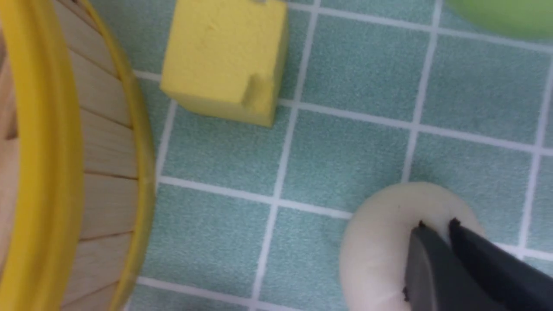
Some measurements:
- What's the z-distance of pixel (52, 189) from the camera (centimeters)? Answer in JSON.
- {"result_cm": 9.8}
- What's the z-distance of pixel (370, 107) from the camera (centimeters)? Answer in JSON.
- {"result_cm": 15.6}
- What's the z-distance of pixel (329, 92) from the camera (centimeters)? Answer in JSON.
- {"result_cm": 15.8}
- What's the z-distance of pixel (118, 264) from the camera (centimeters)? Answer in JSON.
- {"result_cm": 13.4}
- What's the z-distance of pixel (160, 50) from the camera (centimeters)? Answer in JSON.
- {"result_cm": 16.0}
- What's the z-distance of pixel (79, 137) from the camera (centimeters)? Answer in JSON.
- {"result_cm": 10.5}
